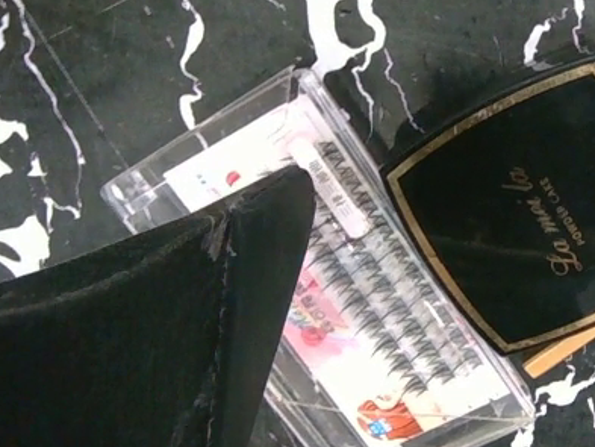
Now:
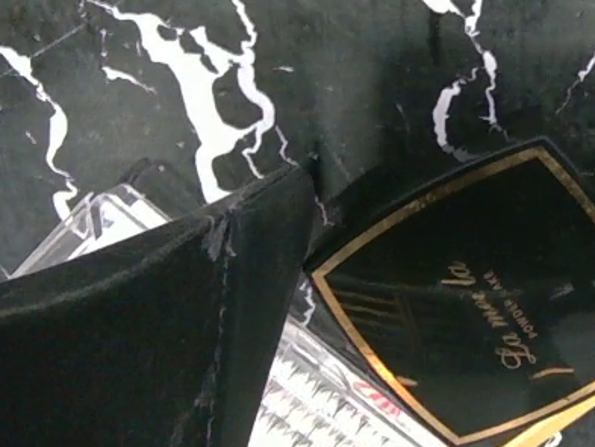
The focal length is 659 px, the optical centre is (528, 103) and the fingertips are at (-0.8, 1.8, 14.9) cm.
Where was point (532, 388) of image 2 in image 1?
[577, 297]
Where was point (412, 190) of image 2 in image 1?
[484, 100]
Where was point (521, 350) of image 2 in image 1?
[569, 257]
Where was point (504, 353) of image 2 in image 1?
[554, 259]
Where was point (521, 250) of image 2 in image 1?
[574, 159]
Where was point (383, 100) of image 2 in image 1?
[482, 31]
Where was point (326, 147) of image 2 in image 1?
[425, 70]
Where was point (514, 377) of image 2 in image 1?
[561, 284]
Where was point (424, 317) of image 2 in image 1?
[484, 220]
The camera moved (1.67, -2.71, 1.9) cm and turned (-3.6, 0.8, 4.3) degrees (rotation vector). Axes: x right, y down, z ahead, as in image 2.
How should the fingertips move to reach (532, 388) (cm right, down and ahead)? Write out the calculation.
Same point in image 1: (577, 297)
Lens distortion: small
Without the rotation = (577, 297) rotated by (3.6, -0.8, -4.3) degrees = (580, 249)
Parallax in y = 249 - 388 = -139 px
Pixels from centre = 249 - 103 = 146 px
Depth = (focal length · move down - pixels from centre · move ahead) / parallax = (659 · (-2.71) - 146 · 1.9) / (-139) = (-1785.89 - 277.4) / (-139) = -2063.29 / (-139) = 14.8 cm
Right of the camera = (x - centre x) · depth / focal length = (532 - 528) · 14.8 / 659 = 0.1 cm
Down from the camera = (y - centre y) · depth / focal length = (388 - 103) · 14.8 / 659 = 6.4 cm
Offset = (right, down, depth) - fingertips = (0.1, 6.4, 14.8) - (-0.8, 1.8, 14.9) = (0.9, 4.6, -0.1) cm
Between the fingers? no
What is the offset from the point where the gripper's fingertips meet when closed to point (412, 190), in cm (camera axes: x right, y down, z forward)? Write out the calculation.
Same point in image 1: (484, 100)
Lens distortion: small
Without the rotation = (484, 100) rotated by (3.6, -0.8, -4.3) degrees = (473, 62)
Parallax in y = 62 - 190 = -128 px
Pixels from centre = 62 - 103 = -41 px
Depth = (focal length · move down - pixels from centre · move ahead) / parallax = (659 · (-2.71) - (-41) · 1.9) / (-128) = (-1785.89 - (-77.9)) / (-128) = -1707.99 / (-128) = 13.3 cm
Right of the camera = (x - centre x) · depth / focal length = (412 - 528) · 13.3 / 659 = -2.3 cm
Down from the camera = (y - centre y) · depth / focal length = (190 - 103) · 13.3 / 659 = 1.8 cm
Offset = (right, down, depth) - fingertips = (-2.3, 1.8, 13.3) - (-0.8, 1.8, 14.9) = (-1.5, 0.0, -1.6) cm
Between the fingers? maybe
